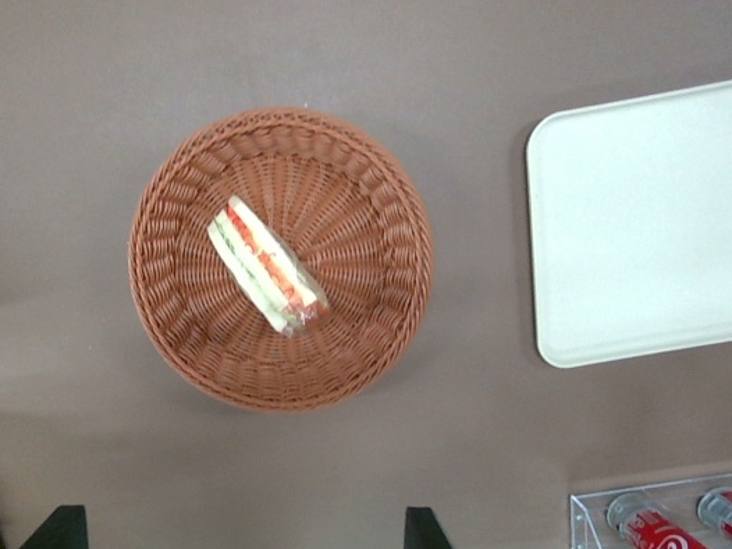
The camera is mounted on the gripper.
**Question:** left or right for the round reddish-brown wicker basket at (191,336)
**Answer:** Left, I think.

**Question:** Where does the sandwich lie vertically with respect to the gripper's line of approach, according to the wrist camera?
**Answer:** Roughly 6.5cm up.

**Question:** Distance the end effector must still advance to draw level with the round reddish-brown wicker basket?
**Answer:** Estimated 41.0cm.

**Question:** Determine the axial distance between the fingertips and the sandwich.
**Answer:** Roughly 33.1cm ahead of the tips.

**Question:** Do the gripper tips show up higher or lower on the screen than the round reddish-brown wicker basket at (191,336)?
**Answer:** The gripper tips are lower in the image.

